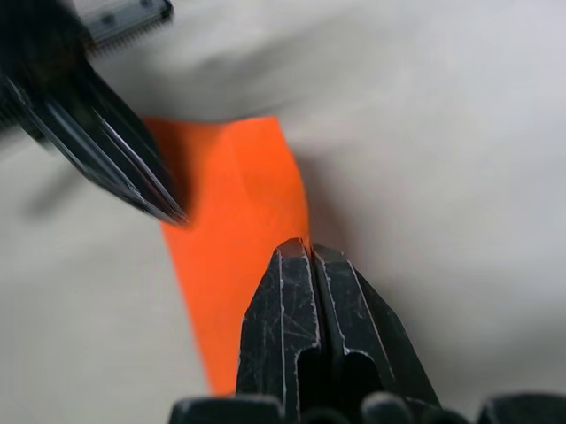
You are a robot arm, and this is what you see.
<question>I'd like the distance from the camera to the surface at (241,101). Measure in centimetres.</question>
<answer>16.5 cm</answer>
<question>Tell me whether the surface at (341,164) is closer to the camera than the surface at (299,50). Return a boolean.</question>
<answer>true</answer>
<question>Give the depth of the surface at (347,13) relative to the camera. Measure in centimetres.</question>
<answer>17.8 cm</answer>
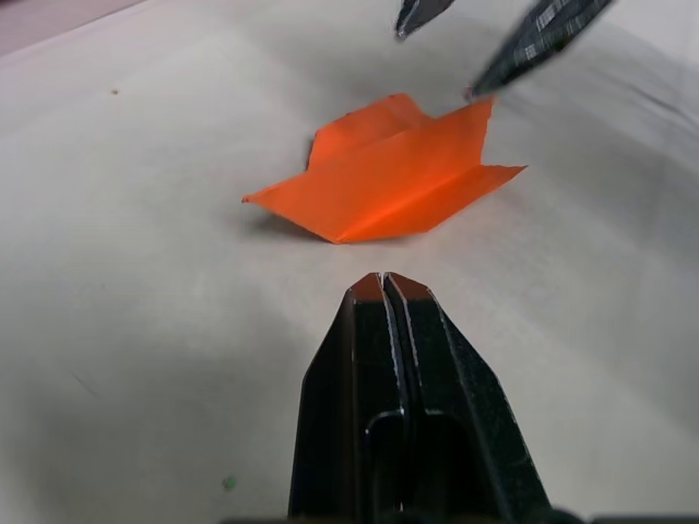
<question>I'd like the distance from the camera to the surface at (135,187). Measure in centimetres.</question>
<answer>17.8 cm</answer>
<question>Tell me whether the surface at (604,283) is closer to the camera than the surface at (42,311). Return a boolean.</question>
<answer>false</answer>
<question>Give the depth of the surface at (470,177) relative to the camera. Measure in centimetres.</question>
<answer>22.0 cm</answer>
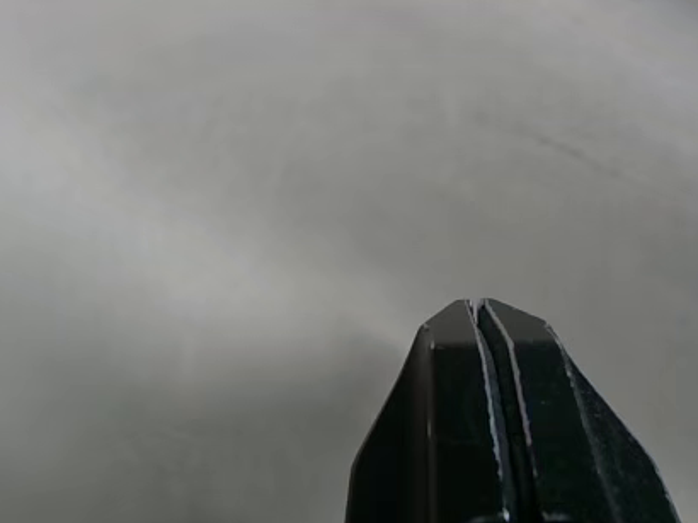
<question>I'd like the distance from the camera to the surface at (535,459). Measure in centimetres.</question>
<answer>6.1 cm</answer>
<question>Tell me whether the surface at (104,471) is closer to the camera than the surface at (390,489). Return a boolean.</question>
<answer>false</answer>
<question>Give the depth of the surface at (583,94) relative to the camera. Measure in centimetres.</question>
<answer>17.2 cm</answer>
